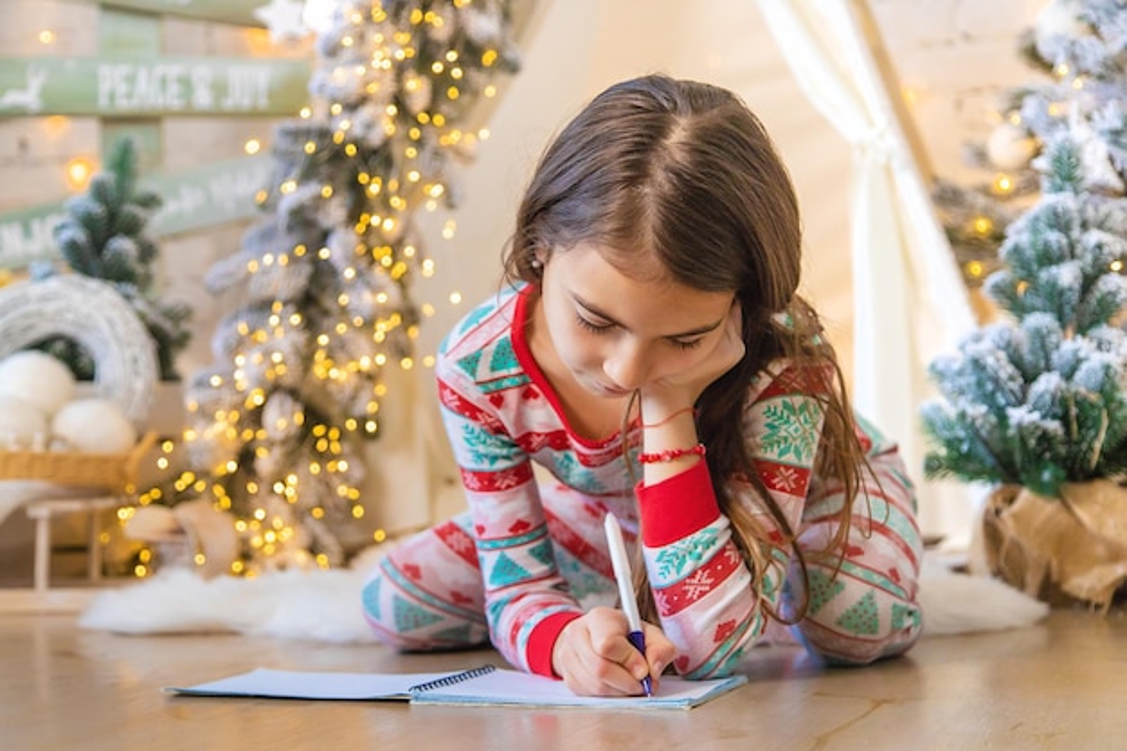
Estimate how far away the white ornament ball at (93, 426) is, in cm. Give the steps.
Edges: (51, 428), (135, 429)
Actual span ≈ 13.2 cm
Span in the image = √((135 − 51)² + (429 − 428)²) = 84 px
Focal length ≈ 1450 px
Depth = focal length × actual span / span in the image = 1450 × 13.2 / 84 = 227.9 cm
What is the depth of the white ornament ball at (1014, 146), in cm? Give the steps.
Edges: (986, 146), (1036, 146)
Actual span ≈ 8.8 cm
Span in the image = 1036 − 986 = 50 px
Depth = focal length × actual span / span in the image = 1450 × 8.8 / 50 = 255.2 cm
